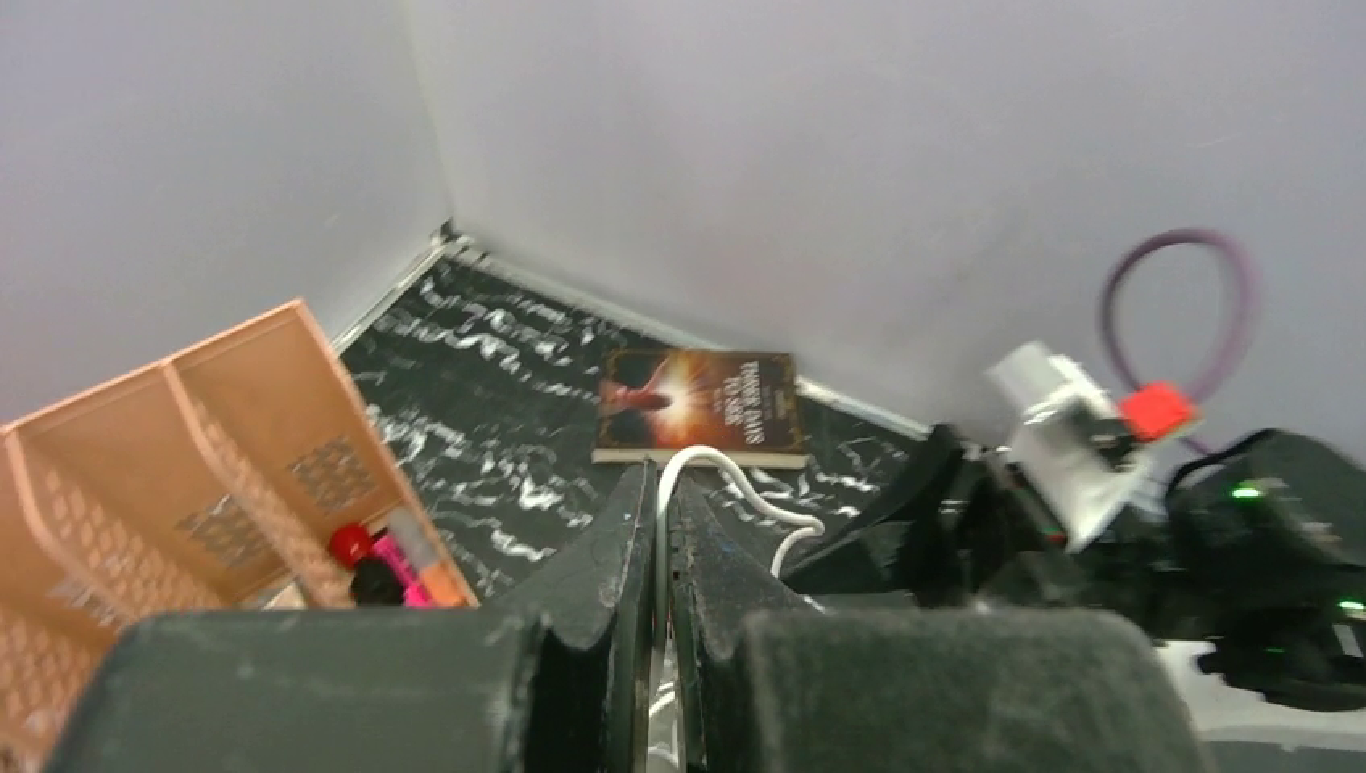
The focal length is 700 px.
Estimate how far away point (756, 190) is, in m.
0.65
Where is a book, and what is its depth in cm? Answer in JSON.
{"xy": [685, 398], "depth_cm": 72.8}
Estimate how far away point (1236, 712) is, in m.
0.42
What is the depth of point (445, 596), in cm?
58.3
